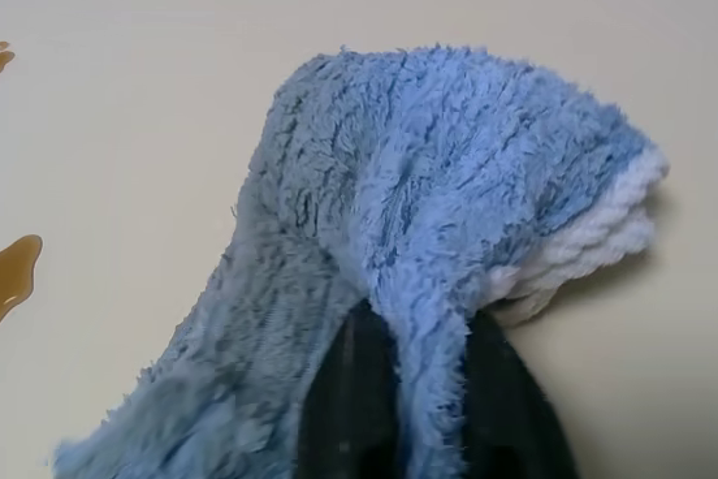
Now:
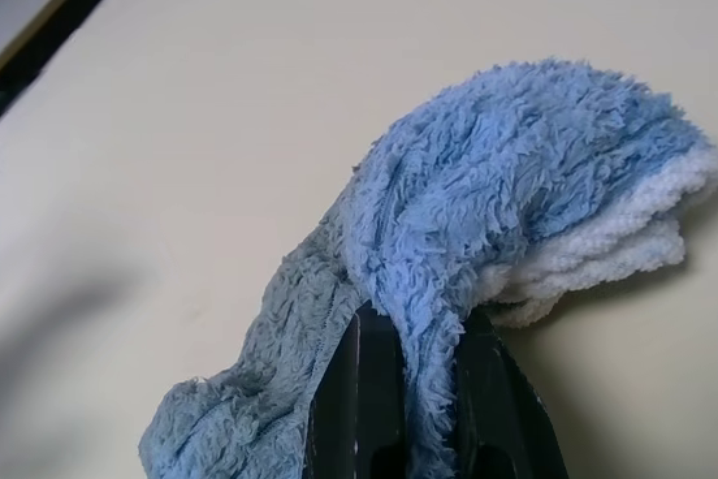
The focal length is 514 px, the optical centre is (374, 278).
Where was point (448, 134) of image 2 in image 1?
moved
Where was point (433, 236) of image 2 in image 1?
moved
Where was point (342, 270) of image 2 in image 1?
moved
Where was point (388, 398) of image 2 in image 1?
on the gripper
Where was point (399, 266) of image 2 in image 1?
moved
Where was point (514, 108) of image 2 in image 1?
moved
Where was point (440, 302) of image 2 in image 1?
moved
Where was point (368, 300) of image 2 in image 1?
moved
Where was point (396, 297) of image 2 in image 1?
moved
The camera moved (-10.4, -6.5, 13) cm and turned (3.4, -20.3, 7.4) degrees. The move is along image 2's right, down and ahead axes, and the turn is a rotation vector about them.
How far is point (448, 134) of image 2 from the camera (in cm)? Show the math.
Same point in image 1: it moved, so can't triangulate
Estimated depth ≈ 11.5 cm
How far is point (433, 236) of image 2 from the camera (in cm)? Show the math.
Same point in image 1: it moved, so can't triangulate
Estimated depth ≈ 10.5 cm
